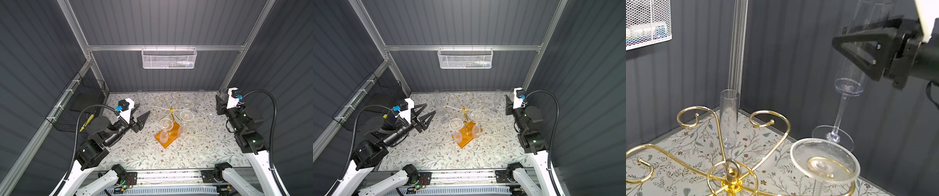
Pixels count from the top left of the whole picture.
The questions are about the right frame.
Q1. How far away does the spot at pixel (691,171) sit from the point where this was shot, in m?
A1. 0.717 metres

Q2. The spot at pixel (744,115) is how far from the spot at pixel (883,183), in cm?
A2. 47.7 centimetres

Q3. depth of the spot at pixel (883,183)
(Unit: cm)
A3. 90.8 centimetres

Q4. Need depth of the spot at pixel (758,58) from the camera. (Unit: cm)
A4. 99.5 centimetres

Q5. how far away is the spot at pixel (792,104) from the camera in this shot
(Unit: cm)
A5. 98.3 centimetres

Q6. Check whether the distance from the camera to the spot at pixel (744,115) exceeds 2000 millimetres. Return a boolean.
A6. false

